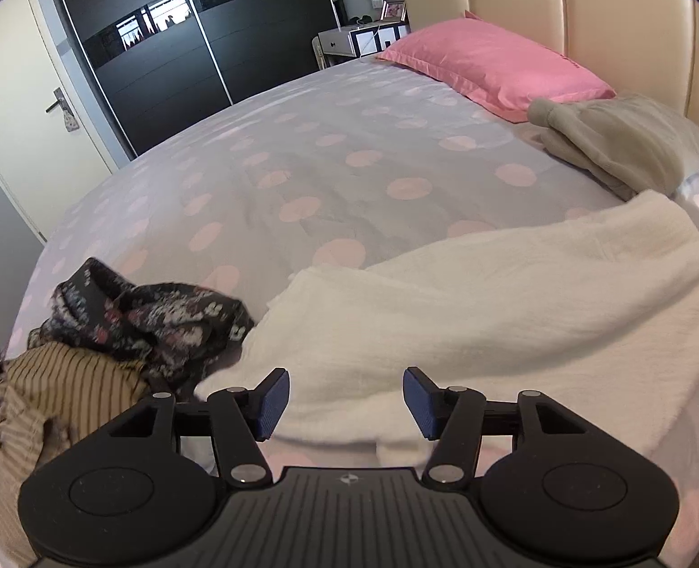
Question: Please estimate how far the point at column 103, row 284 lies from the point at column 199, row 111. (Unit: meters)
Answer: 2.111 m

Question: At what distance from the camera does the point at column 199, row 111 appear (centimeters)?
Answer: 191.3 cm

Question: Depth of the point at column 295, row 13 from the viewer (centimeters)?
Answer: 173.3 cm

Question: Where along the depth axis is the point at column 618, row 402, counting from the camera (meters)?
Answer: 0.236 m

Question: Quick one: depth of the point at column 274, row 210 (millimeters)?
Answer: 568 mm

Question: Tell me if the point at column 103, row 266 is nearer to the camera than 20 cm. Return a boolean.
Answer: false

